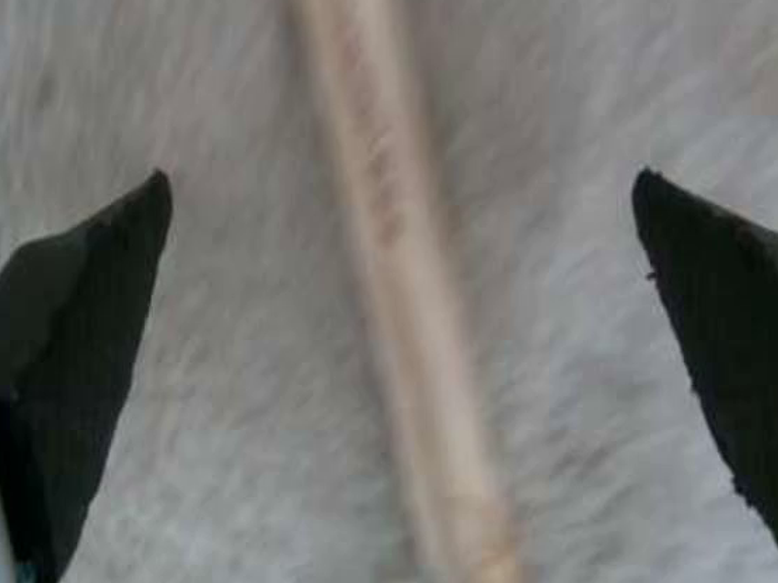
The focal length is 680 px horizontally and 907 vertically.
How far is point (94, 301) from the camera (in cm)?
9.8
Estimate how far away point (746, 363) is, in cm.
10.1
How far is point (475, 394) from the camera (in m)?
0.140
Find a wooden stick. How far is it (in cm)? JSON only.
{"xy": [368, 160], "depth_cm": 12.6}
